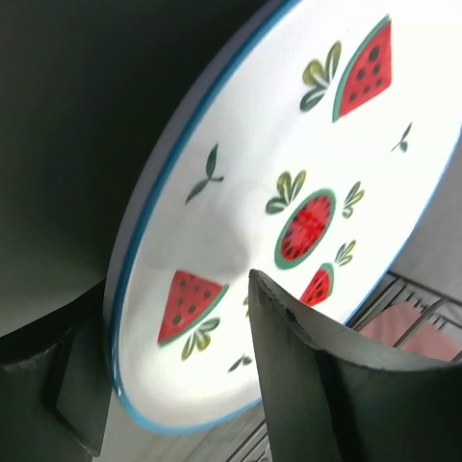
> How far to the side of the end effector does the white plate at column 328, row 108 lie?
Right 51 mm
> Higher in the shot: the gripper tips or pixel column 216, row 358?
The gripper tips
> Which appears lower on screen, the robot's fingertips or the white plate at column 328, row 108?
The robot's fingertips
